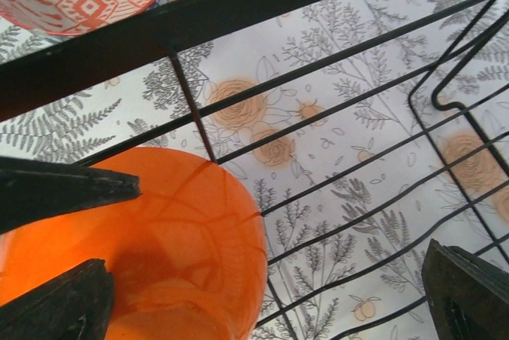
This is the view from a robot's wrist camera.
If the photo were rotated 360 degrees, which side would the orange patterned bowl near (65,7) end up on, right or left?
left

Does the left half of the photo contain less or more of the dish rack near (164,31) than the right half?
more

